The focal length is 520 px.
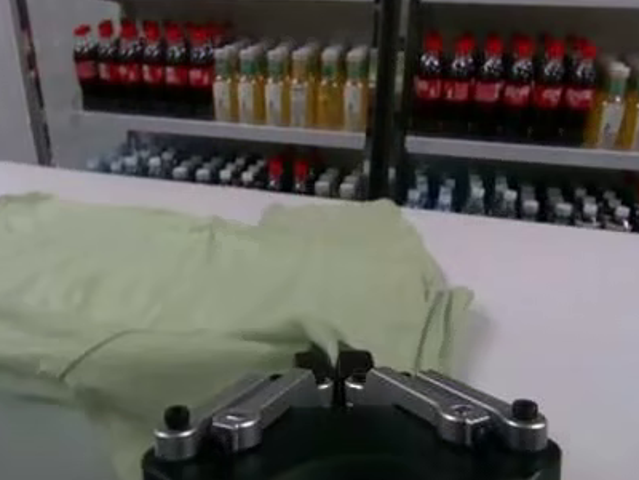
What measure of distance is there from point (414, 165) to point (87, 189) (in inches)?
40.73

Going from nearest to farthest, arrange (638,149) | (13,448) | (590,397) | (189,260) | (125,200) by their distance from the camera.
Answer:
(13,448) < (590,397) < (189,260) < (125,200) < (638,149)

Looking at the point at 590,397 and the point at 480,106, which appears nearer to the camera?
the point at 590,397

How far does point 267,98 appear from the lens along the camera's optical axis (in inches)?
55.78

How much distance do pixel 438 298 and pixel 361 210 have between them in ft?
0.751

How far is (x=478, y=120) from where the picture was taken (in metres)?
1.334

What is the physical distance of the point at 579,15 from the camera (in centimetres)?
143.6

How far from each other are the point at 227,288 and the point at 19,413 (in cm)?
19.5

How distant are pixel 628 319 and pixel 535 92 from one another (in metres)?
0.939

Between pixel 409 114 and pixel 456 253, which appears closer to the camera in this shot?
pixel 456 253

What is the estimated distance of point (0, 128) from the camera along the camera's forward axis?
2.376 m

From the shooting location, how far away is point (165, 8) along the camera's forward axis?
1682 mm

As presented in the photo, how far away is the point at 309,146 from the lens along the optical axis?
160.7cm

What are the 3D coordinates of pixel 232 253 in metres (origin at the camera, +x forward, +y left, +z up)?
(0.551, 0.091, -0.014)

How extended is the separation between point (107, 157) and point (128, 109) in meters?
0.211

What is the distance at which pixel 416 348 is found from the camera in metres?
0.418

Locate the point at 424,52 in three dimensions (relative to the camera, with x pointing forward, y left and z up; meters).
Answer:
(1.293, -0.260, 0.464)

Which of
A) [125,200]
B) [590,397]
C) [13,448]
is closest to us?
[13,448]

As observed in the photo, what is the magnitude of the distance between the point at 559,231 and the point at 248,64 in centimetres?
101.8

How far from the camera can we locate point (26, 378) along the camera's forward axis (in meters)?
0.363

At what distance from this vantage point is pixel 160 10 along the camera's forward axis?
5.556 feet

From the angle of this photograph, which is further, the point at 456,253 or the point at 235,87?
the point at 235,87

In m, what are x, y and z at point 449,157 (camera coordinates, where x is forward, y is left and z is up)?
(1.553, -0.387, 0.244)
